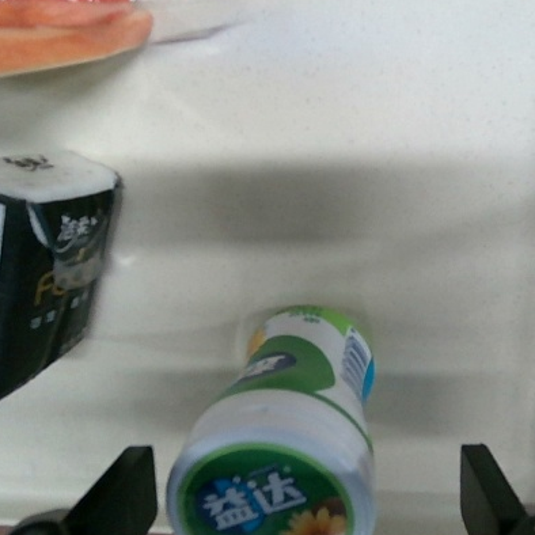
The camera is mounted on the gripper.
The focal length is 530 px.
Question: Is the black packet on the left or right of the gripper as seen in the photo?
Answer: Left.

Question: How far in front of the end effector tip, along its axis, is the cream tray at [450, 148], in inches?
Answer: 1.5 inches.

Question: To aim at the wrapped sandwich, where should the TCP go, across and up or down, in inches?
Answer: Left by 2.8 inches, up by 4.8 inches.

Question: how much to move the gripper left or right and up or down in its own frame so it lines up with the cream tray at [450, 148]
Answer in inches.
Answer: Right by 1.8 inches, up by 3.6 inches.

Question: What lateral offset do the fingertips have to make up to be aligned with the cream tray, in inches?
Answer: Right by 1.8 inches.

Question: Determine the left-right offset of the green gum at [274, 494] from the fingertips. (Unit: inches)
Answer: Left by 0.3 inches.

